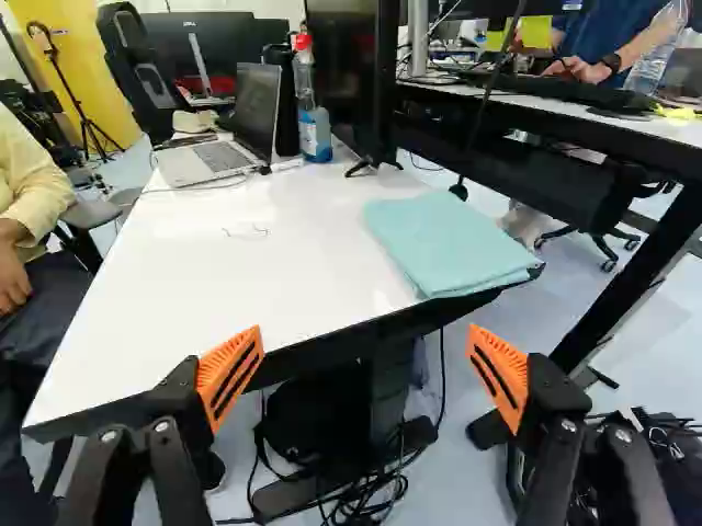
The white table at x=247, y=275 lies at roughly 33.4 cm from the camera.
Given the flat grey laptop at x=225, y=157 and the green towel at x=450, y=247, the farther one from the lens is the flat grey laptop.
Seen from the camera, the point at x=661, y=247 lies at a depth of 43.6 cm.
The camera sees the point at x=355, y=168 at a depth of 62.3 cm.
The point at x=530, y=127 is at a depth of 44.0 cm.
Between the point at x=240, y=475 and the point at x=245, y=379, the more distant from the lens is the point at x=240, y=475.
